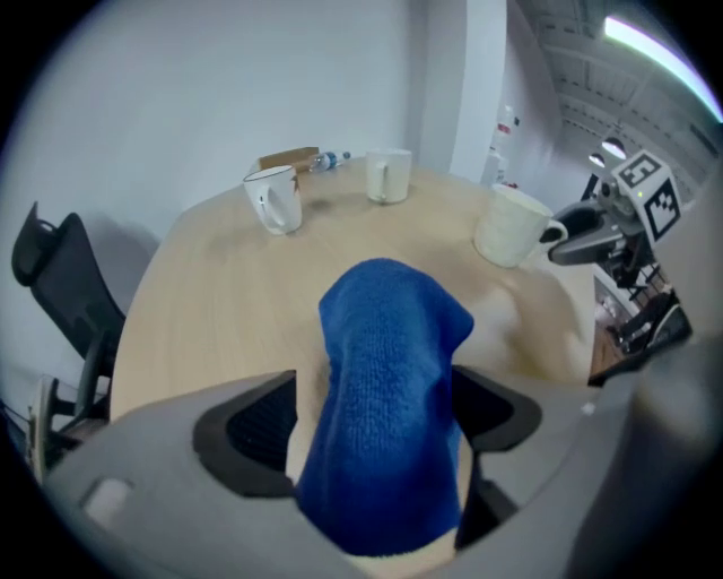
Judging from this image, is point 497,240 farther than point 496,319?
Yes

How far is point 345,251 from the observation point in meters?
0.217

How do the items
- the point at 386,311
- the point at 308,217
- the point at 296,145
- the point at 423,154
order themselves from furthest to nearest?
the point at 423,154, the point at 296,145, the point at 308,217, the point at 386,311

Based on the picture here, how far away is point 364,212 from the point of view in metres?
0.295

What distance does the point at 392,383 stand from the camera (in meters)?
0.066

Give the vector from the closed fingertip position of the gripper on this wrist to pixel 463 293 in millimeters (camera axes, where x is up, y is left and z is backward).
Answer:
(48, -97, -60)

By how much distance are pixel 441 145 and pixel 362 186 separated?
2.546 ft

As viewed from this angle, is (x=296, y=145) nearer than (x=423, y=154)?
Yes

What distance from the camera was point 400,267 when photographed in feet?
0.364

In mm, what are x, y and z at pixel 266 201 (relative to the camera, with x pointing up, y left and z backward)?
(113, 131, -189)

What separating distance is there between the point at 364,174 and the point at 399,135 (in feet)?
1.880

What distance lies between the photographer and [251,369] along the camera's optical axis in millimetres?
118

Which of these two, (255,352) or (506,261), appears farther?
(506,261)

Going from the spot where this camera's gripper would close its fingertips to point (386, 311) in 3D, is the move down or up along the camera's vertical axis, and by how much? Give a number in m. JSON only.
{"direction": "up", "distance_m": 0.044}

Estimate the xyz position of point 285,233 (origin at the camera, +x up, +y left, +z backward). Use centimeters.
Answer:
(8.8, 13.1, -25.2)

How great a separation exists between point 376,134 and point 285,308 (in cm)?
96.1

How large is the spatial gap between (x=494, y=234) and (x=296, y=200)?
278mm

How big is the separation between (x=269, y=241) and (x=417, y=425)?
0.927 ft

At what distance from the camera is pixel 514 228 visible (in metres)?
0.160

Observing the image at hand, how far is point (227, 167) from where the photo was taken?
45.8 centimetres

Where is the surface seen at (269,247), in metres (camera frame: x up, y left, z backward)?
(0.061, 0.145, -0.229)

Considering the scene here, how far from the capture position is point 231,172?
0.477 metres

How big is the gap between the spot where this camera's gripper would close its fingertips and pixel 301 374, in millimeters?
61

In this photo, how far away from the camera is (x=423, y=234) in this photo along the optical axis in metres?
0.245

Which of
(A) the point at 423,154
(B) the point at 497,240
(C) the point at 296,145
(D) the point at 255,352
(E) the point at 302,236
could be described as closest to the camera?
(D) the point at 255,352

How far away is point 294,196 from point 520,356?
0.334 meters

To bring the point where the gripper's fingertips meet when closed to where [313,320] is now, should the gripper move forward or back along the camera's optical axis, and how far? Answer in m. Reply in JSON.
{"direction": "forward", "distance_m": 0.042}
